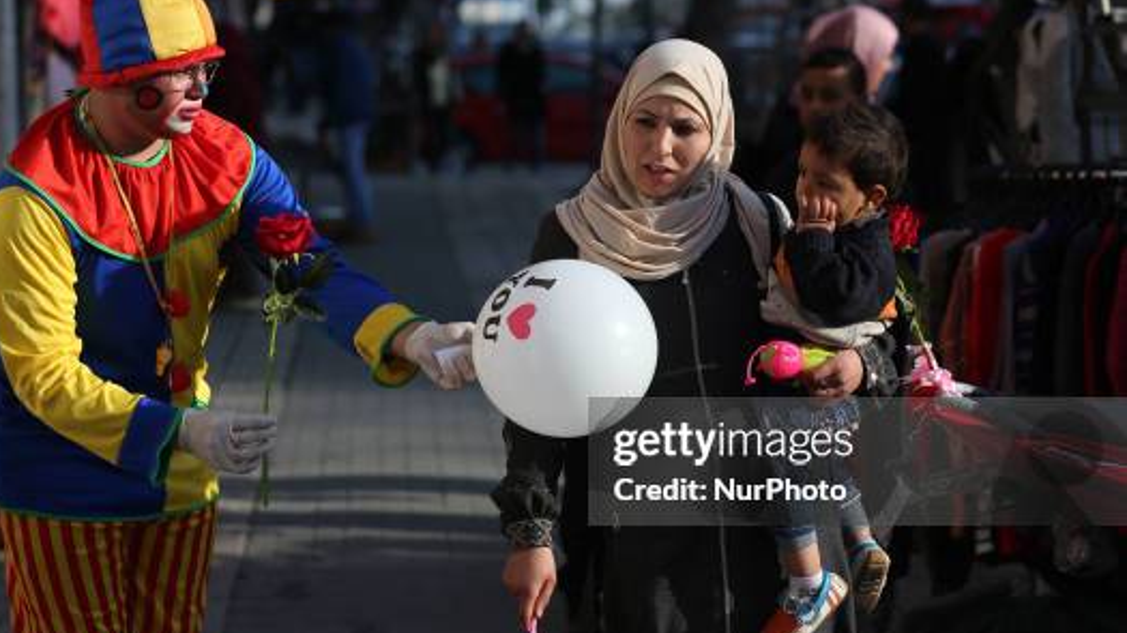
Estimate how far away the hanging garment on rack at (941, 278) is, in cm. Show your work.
Opposite edges: (966, 229), (930, 338)
Real span ≈ 33.6 cm
Span in pixels = √((966 − 930)² + (338 − 229)²) = 115 px
Focal length ≈ 2610 px
Depth = focal length × real span ÷ span in pixels = 2610 × 33.6 ÷ 115 = 762.6 cm
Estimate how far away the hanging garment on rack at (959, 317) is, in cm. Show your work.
Opposite edges: (964, 245), (956, 375)
Real span ≈ 37.2 cm
Span in pixels = √((964 − 956)² + (375 − 245)²) = 130 px
Depth = focal length × real span ÷ span in pixels = 2610 × 37.2 ÷ 130 = 746.9 cm
